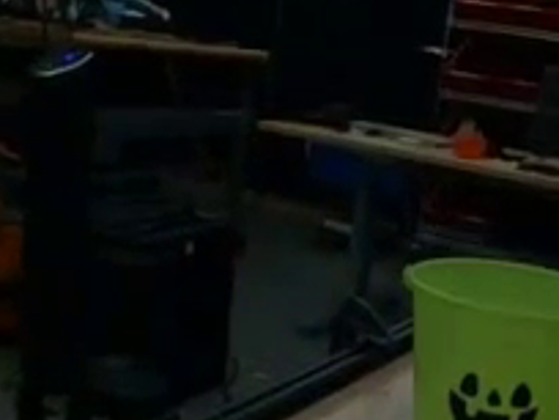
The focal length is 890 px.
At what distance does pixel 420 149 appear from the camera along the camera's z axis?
325.5cm

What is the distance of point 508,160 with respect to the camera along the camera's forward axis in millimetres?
3277

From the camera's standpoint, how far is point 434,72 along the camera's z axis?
448.0 centimetres

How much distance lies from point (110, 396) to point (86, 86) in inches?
35.19

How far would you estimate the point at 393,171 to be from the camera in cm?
356.9

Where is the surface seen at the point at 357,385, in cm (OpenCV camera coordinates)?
(6.4, 14.2, 70.8)

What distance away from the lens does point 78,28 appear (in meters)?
3.807

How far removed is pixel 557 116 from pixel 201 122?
58.75 inches

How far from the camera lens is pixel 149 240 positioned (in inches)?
98.82

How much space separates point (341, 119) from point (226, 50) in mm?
754

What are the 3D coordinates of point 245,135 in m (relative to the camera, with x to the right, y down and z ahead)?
(-0.128, -0.307, 3.966)

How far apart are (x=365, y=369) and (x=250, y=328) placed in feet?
9.065

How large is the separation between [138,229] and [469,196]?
149.5 cm

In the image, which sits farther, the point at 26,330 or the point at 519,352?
the point at 26,330

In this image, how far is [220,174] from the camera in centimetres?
399.7

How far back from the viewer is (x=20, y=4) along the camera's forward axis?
3.999 m

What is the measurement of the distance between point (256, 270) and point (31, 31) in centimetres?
138.1

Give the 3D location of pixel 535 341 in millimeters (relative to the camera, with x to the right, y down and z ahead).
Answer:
(160, 81, 534)

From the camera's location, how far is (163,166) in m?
3.935
